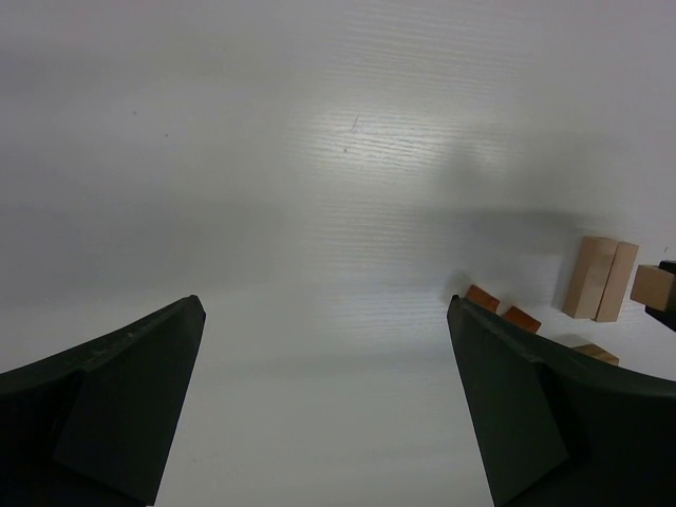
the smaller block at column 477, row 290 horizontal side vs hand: Right.
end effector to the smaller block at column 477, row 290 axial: 11.5 cm.
